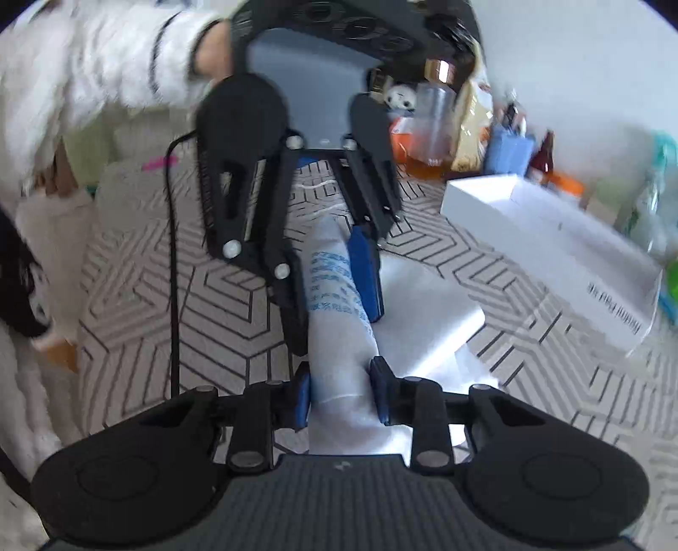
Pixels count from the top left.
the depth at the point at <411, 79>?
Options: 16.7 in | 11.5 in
16.7 in
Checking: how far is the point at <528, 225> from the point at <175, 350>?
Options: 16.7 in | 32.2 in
16.7 in
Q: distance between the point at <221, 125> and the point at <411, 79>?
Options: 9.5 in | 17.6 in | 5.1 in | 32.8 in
17.6 in
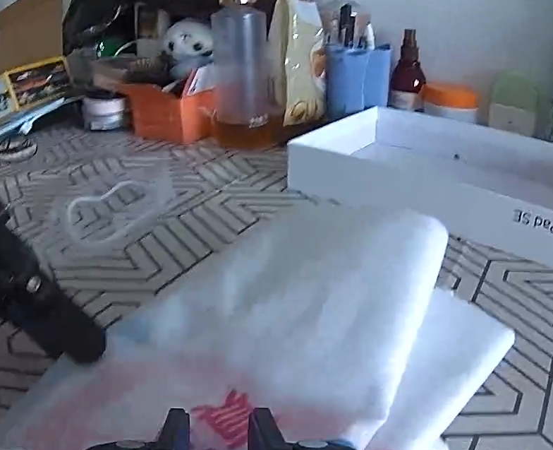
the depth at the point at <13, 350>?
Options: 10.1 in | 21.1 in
10.1 in
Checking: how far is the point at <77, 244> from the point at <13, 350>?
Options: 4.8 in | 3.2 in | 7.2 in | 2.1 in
4.8 in
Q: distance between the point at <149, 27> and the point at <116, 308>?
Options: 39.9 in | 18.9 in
18.9 in
